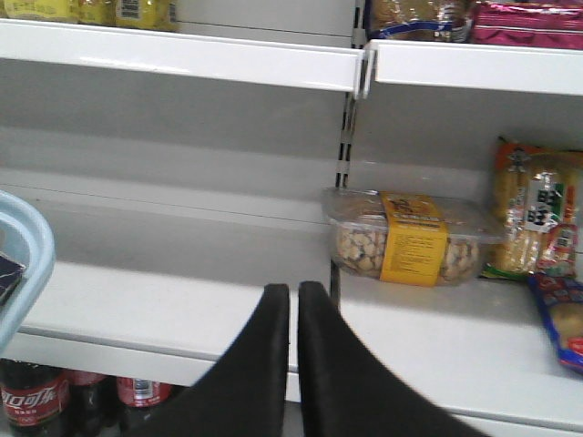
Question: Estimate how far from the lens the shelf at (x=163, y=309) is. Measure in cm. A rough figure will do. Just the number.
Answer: 52

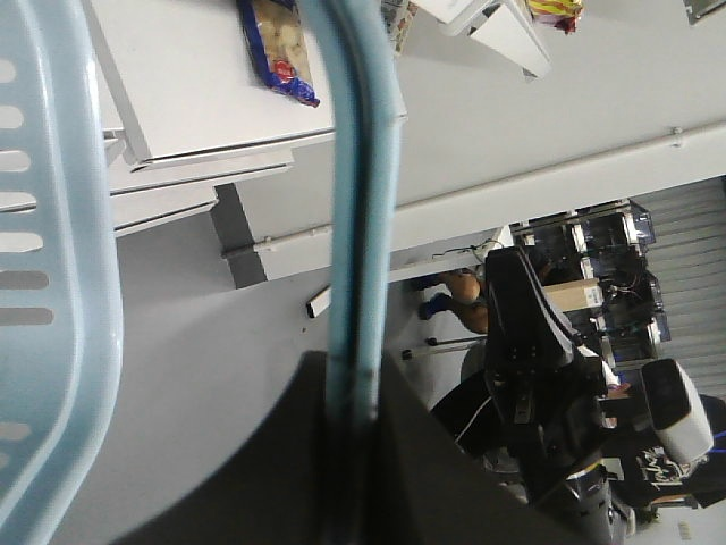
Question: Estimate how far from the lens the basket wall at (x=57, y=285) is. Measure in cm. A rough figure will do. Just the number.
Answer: 24

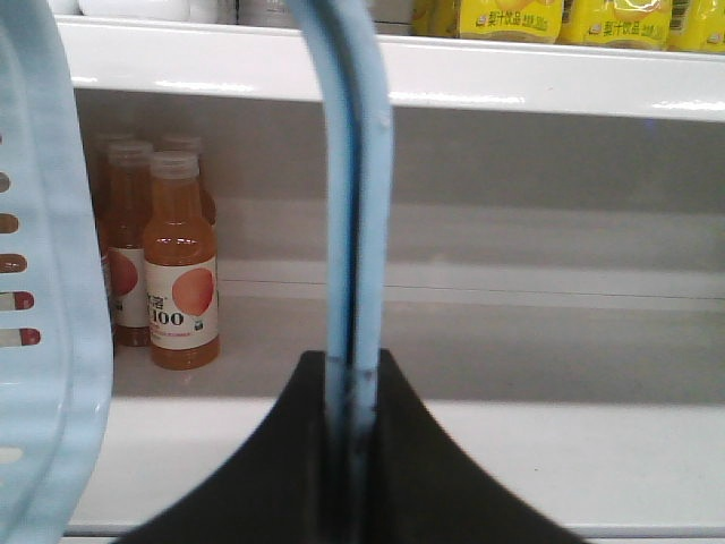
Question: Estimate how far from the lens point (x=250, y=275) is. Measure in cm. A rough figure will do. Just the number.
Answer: 64

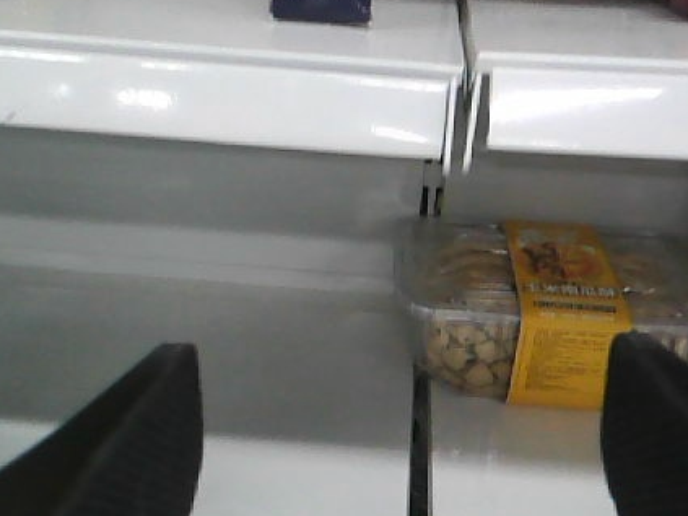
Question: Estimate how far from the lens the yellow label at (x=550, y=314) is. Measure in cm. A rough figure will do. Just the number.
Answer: 53

